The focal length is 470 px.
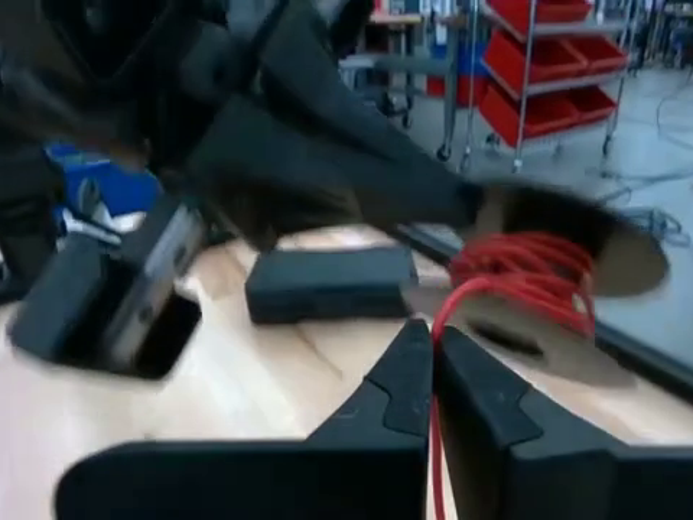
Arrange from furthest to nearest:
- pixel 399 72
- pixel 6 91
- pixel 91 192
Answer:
pixel 399 72 > pixel 91 192 > pixel 6 91

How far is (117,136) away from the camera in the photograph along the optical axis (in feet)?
0.51

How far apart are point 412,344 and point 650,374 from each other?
0.34 metres

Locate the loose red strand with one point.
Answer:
(435, 439)

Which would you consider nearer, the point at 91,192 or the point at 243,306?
the point at 243,306

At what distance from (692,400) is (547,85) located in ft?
9.36

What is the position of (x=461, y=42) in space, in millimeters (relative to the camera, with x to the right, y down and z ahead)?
(766, -1445, 3044)

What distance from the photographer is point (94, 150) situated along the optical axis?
172mm

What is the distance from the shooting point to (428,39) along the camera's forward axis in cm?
338.5

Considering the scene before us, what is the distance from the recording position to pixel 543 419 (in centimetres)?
6.2

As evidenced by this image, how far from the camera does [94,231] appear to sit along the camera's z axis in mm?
552

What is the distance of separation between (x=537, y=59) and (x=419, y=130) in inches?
45.25

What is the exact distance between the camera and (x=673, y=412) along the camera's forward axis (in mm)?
310

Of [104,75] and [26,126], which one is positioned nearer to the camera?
[104,75]

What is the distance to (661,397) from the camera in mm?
322

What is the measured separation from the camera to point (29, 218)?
49.4 centimetres

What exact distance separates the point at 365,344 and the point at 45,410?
0.805ft

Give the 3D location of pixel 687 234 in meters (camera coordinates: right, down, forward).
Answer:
(1.650, -0.123, 2.103)
